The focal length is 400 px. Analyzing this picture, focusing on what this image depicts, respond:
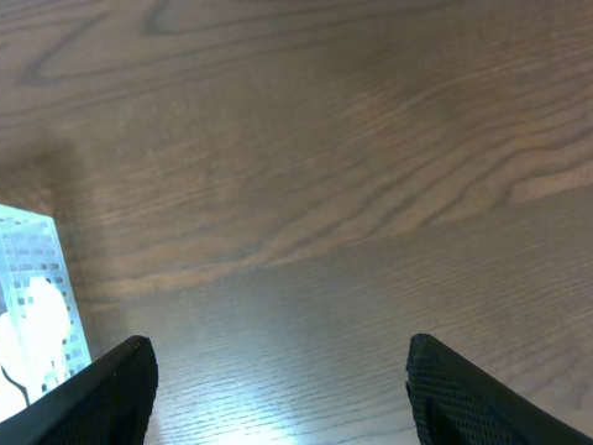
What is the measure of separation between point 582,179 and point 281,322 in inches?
11.53

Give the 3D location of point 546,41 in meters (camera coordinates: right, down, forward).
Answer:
(0.225, -0.164, 0.371)

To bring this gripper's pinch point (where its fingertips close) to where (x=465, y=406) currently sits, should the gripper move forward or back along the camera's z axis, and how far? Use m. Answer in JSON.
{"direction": "back", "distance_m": 0.025}

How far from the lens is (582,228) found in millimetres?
359

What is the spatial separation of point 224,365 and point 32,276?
181 mm

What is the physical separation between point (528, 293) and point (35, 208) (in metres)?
0.465

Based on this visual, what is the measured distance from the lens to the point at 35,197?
381mm

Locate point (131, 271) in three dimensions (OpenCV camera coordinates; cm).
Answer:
(-15.7, 4.6, 37.2)

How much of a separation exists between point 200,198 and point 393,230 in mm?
180

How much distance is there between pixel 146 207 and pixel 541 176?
1.183 feet

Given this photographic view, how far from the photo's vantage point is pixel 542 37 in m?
0.371

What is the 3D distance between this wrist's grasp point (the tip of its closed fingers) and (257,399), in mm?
295

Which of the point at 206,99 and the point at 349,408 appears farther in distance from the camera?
the point at 206,99

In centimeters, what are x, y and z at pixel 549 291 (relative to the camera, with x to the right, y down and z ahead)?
(21.7, 5.9, 35.6)

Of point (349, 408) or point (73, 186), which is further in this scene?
point (73, 186)

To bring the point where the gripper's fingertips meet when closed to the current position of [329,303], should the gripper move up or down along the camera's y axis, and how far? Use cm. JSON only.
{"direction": "down", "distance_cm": 3.8}

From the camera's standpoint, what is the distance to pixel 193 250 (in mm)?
371

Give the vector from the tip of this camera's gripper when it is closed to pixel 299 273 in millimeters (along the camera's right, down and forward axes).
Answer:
(8, 12, 271)

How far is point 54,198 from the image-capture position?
380mm

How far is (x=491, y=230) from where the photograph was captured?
14.25 inches

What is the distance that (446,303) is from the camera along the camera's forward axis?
359 mm

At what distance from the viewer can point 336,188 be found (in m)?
0.370

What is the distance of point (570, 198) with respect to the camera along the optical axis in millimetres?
361

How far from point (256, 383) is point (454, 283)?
7.77 inches
